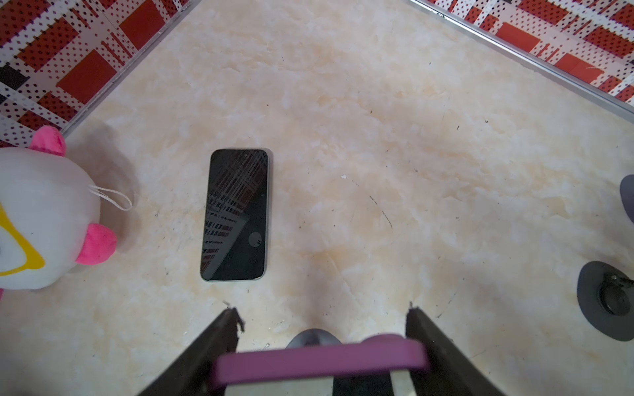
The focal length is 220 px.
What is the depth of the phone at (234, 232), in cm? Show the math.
Physical span ≈ 14.6 cm
Opposite edges: (231, 280), (241, 149)
Apparent span = √((241 - 231)² + (280 - 149)²) = 131 px
Depth = focal length × physical span / apparent span = 220 × 14.6 / 131 = 24.5 cm
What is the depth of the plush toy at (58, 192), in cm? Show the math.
Physical span ≈ 13.7 cm
Opposite edges: (58, 131), (58, 278)
Apparent span = 278 - 131 = 147 px
Depth = focal length × physical span / apparent span = 220 × 13.7 / 147 = 20.5 cm
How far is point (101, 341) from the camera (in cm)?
22.8
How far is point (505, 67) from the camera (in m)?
0.364
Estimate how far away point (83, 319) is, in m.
0.232
